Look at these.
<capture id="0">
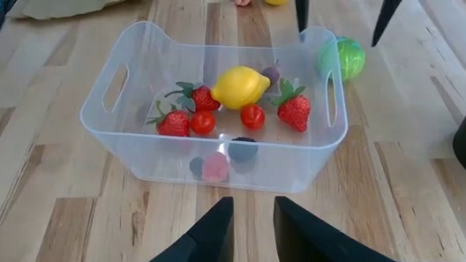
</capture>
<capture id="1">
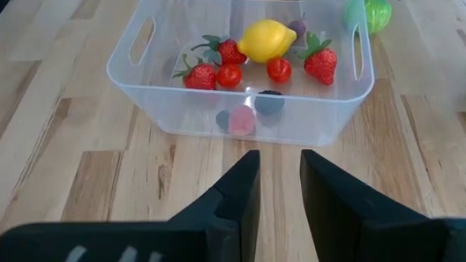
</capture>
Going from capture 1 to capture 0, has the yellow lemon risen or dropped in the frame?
dropped
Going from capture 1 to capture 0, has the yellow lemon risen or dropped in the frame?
dropped
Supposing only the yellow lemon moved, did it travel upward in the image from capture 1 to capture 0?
no
